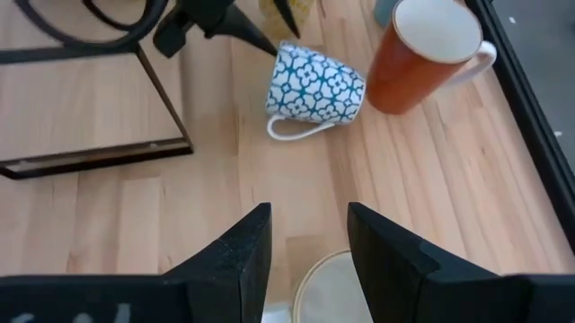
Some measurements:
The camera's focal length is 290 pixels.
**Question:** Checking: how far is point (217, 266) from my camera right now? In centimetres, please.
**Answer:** ~6.0 centimetres

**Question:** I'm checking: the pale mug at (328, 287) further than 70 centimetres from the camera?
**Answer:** No

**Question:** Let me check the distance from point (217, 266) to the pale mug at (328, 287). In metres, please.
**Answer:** ~0.279 metres

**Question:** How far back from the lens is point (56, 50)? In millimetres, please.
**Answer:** ~179 millimetres

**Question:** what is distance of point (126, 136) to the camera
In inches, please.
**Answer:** ~12.1 inches

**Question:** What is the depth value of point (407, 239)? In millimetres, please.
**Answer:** ~75 millimetres

